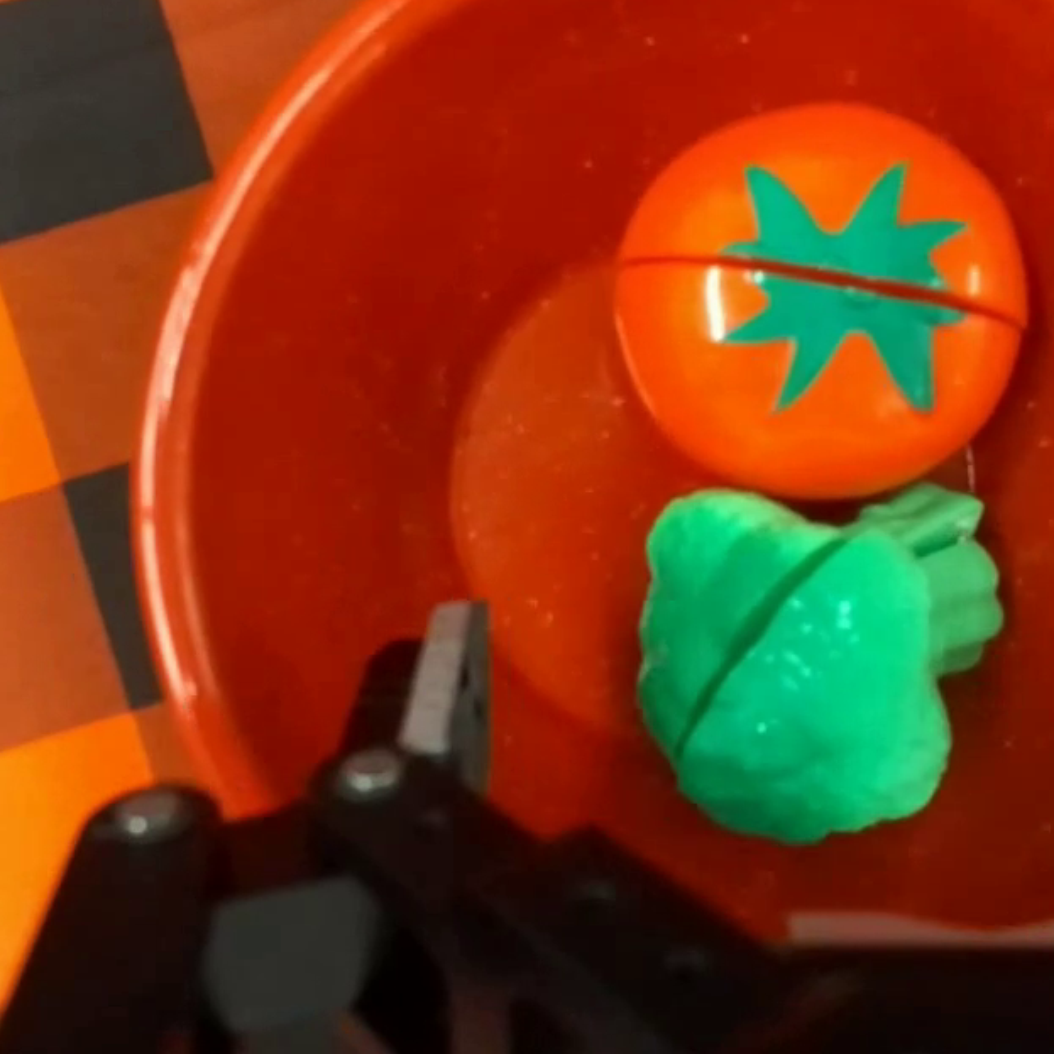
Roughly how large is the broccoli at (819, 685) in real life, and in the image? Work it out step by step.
Real size ~ 4.3 cm
Opposite edges: (815, 524), (823, 839)
Size in the image = sqrt((823 - 815)**2 + (839 - 524)**2) = 315 px
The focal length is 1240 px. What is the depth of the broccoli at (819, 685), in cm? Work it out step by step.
Depth = focal length * real size / size in the image = 1240 * 4.3 / 315 = 16.9 cm
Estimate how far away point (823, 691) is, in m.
0.156
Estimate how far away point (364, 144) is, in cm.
16.6
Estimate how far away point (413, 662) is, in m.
0.146
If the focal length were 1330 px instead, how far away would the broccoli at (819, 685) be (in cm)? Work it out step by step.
Depth = focal length * real size / size in the image = 1330 * 4.3 / 315 = 18.2 cm
